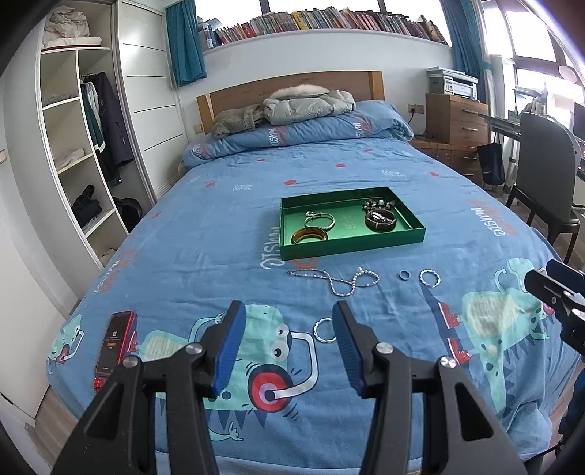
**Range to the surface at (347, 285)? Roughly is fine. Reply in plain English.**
Depth: 36 centimetres.

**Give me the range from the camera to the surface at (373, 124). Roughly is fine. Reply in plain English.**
Around 122 centimetres.

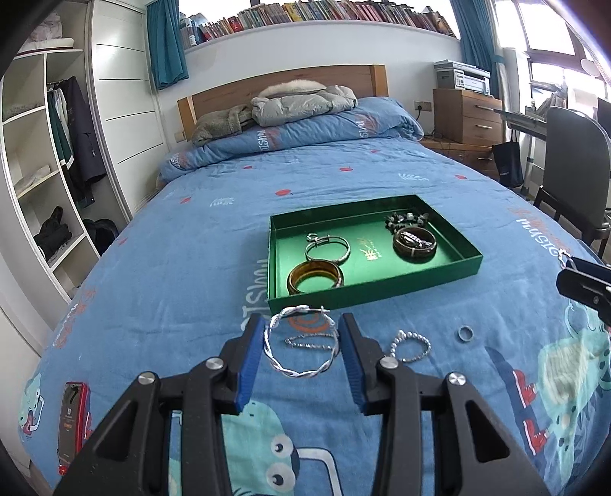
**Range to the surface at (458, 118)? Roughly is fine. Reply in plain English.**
Depth: 121 centimetres.

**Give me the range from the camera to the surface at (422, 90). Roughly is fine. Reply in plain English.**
Around 137 centimetres.

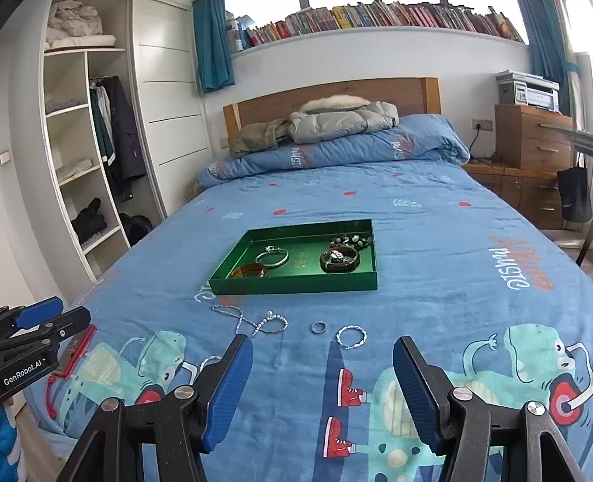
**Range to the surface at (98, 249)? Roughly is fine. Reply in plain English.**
Depth: 145 centimetres.

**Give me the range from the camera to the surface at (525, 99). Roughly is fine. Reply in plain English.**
Around 108 centimetres.

